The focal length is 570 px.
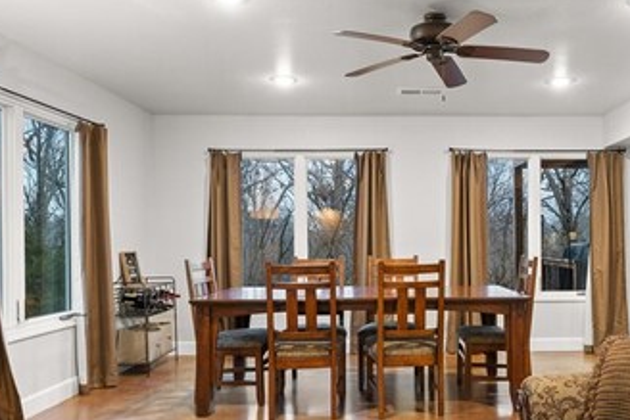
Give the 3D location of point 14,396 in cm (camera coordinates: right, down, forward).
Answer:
(-170, 109, 354)

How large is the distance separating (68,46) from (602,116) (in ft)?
15.5

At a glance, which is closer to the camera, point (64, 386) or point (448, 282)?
point (64, 386)

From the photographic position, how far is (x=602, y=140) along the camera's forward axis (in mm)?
5515

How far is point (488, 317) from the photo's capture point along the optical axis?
5214mm

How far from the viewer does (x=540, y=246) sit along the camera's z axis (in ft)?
18.6

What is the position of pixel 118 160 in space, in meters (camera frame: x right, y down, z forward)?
(-1.69, -0.42, 5.42)

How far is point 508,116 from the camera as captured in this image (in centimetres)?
565

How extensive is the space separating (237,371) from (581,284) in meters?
3.64

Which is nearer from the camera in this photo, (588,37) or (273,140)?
(588,37)

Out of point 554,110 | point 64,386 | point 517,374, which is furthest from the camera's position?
point 554,110

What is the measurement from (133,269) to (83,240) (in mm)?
788

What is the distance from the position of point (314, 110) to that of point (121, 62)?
187cm

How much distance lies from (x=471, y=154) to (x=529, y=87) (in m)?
1.13

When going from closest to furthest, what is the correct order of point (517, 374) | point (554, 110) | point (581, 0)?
point (581, 0) < point (517, 374) < point (554, 110)

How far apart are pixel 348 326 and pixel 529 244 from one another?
2.07m

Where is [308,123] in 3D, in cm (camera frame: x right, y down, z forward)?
(-3, -86, 592)

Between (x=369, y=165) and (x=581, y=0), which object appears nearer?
(x=581, y=0)

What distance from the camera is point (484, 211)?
18.2ft

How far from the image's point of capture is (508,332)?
12.1 ft

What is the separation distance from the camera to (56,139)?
4.78 m

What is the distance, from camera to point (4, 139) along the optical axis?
4.17 metres

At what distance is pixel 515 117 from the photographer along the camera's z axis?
18.6 ft
